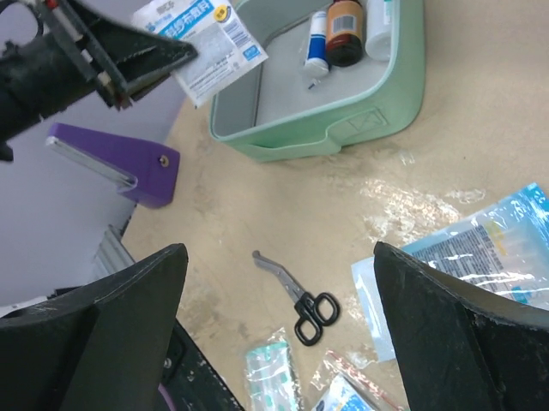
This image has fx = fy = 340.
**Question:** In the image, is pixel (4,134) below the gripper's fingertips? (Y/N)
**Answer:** N

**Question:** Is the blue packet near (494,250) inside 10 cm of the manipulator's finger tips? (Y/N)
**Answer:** N

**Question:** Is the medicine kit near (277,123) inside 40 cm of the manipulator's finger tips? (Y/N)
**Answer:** Y

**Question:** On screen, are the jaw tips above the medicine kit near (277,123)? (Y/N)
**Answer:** N

